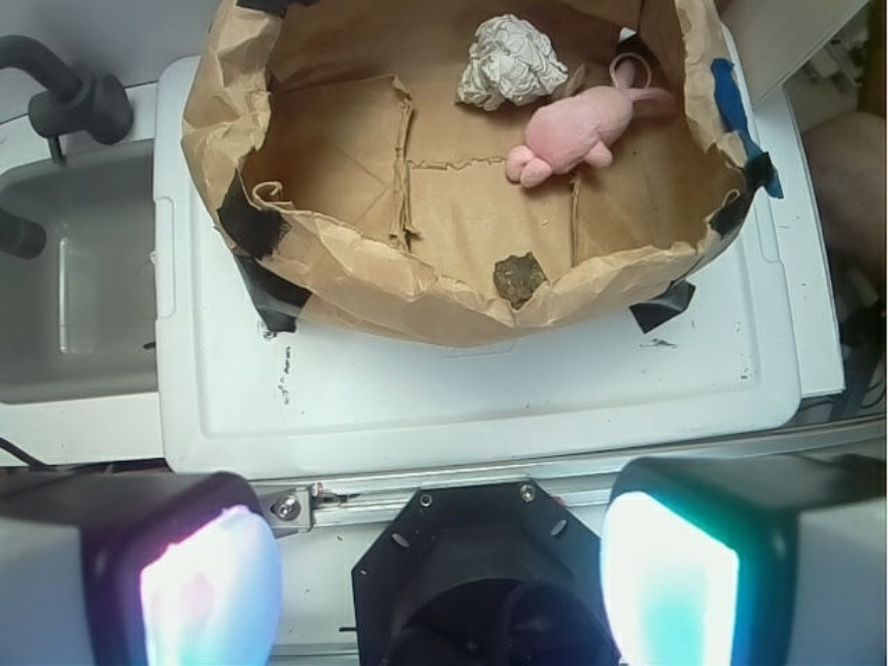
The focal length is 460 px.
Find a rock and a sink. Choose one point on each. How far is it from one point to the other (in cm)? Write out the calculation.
Rock: pixel (521, 276), depth ~ 26.6 cm
Sink: pixel (78, 293), depth ~ 37.7 cm
Offset across the image ~ 35.4 cm
Depth offset = 37.7 - 26.6 = 11.1 cm
Total distance = sqrt(offset across the image**2 + depth offset**2) = sqrt(35.4**2 + 11.1**2) = 37.1 cm
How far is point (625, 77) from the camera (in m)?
0.27
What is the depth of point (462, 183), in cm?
29.4
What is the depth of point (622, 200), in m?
0.29
